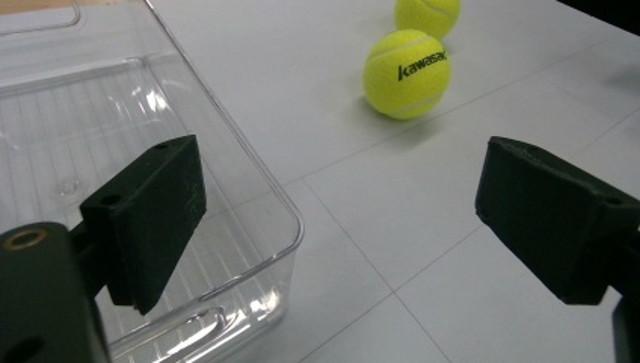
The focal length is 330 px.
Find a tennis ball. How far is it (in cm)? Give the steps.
Location: (408, 71)
Opposite edges: (406, 31), (406, 118)
Apparent span = 118 - 31 = 87 px
Real span ≈ 6.3 cm
Distance = focal length × real span / apparent span = 330 × 6.3 / 87 = 23.9 cm
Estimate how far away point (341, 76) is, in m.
0.303
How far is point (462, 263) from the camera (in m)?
0.194
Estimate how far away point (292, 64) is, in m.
0.307
